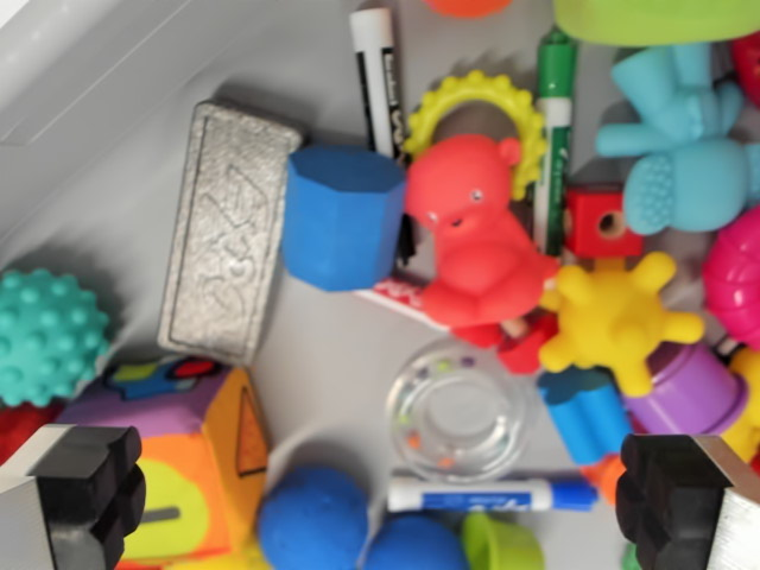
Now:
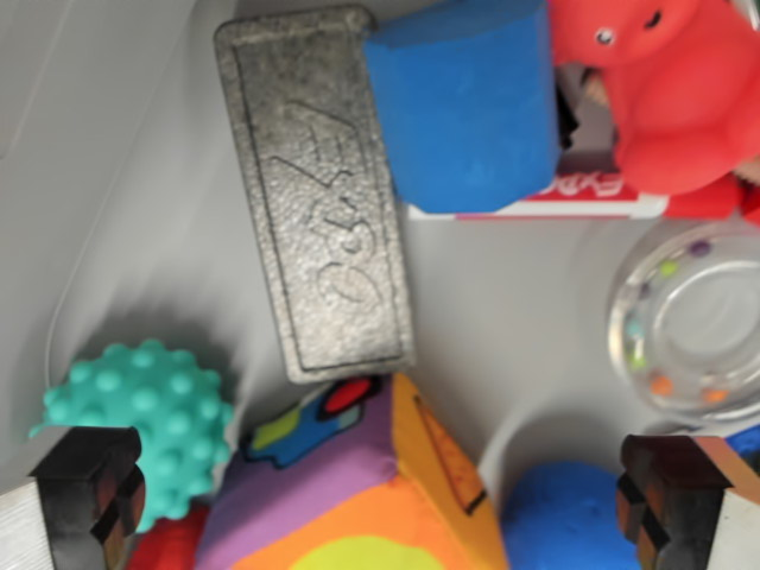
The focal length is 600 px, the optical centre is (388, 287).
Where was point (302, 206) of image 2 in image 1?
[213, 232]
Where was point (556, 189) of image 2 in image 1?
[386, 288]
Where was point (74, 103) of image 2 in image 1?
[85, 121]
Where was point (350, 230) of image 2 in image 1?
[240, 261]
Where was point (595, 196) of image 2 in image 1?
[409, 303]
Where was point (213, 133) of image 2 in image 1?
[174, 155]
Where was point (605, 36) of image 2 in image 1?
[432, 217]
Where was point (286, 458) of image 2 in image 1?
[131, 394]
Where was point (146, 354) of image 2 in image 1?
[63, 285]
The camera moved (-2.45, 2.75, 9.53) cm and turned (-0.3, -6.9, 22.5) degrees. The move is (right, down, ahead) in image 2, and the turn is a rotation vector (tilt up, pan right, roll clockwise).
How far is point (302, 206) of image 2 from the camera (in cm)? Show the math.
Match in image 1: (213, 232)
Lens distortion: small
With the camera's turn undone = (213, 232) rotated by (0.3, 6.9, -22.5) degrees = (279, 286)
Disparity in y = 286 - 206 = 80 px
Pixels from centre = 286 - 287 = -1 px
Depth = (focal length · move down - pixels from centre · move ahead) / disparity = (600 · 2.75 - (-1) · 9.53) / 80 = (1650 - (-9.53)) / 80 = 1659.53 / 80 = 20.7 cm
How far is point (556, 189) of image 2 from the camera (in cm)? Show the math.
Match in image 1: (386, 288)
Lens distortion: small
With the camera's turn undone = (386, 288) rotated by (0.3, 6.9, -22.5) degrees = (457, 272)
Disparity in x = 457 - 556 = -99 px
Pixels from centre = 457 - 388 = 69 px
Depth = (focal length · move right - pixels from centre · move ahead) / disparity = (600 · (-2.45) - 69 · 9.53) / (-99) = (-1470 - 657.57) / (-99) = -2127.57 / (-99) = 21.5 cm
